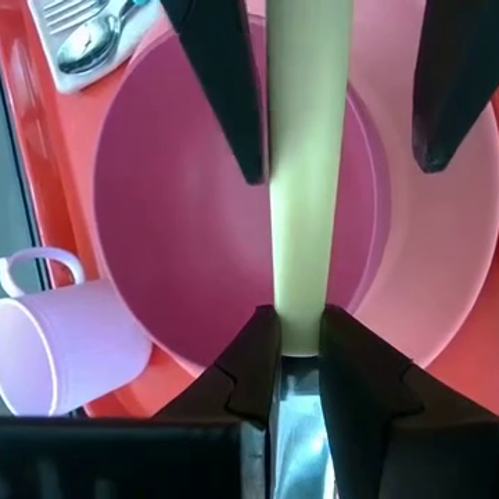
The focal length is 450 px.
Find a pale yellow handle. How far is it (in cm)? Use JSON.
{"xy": [309, 22], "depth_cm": 9.0}
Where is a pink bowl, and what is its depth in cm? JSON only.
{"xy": [183, 216], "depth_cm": 25.0}
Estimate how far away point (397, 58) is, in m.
0.202
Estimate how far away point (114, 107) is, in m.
0.214
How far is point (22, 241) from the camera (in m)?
2.176
